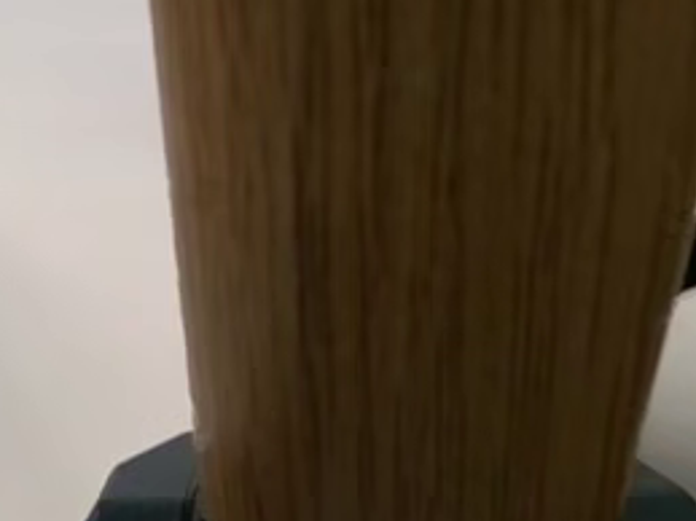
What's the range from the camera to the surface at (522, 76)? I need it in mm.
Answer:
It's roughly 55 mm from the lens.
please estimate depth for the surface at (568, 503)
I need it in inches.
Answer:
Maybe 2.5 in.
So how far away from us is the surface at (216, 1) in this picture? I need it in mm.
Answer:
That's 54 mm.
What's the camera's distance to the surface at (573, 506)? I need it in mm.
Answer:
65 mm.
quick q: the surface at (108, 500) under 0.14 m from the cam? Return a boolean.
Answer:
True
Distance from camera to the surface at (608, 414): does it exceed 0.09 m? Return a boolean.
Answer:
False
